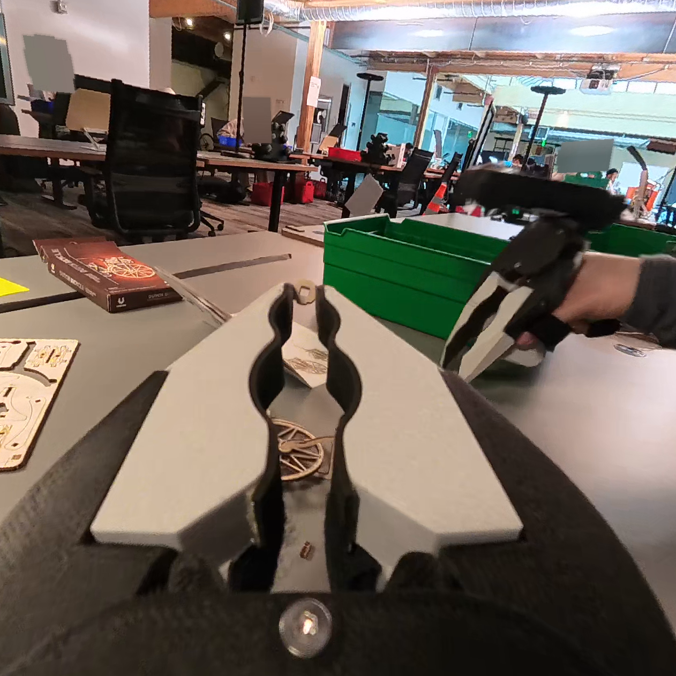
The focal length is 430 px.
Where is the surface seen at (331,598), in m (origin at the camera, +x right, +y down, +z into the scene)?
(-0.001, 0.032, 0.053)

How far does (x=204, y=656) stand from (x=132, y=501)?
0.028 meters

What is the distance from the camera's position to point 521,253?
0.383 m

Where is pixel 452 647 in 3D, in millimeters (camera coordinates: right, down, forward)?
(12, 35, 50)

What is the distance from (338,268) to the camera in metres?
0.555

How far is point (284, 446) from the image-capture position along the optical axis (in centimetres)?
27.5

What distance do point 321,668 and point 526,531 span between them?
3.6cm

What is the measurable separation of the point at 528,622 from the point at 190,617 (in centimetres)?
4.0

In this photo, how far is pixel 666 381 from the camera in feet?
1.707

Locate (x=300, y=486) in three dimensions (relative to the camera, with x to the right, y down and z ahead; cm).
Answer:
(-2.5, 9.1, 26.3)

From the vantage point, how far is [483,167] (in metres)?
0.338

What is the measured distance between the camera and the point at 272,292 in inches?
4.87

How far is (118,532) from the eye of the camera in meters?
0.062

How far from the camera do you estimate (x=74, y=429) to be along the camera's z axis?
27.1 cm

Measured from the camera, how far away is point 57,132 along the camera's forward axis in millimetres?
3210
